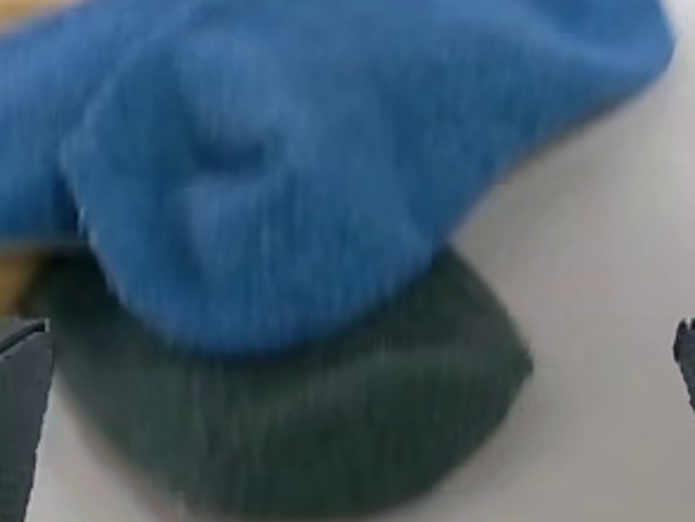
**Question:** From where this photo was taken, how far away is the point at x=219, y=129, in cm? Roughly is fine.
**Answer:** Roughly 17 centimeters.

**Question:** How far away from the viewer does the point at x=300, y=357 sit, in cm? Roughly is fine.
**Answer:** It's roughly 15 centimeters from the lens.

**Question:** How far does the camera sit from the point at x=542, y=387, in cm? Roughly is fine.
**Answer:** The depth is 16 centimeters.

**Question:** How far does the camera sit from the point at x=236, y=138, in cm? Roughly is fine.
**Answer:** Around 17 centimeters.

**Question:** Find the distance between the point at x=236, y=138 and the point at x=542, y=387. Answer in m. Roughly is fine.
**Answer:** Straight line: 0.07 meters.

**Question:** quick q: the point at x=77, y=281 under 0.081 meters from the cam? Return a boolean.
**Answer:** false

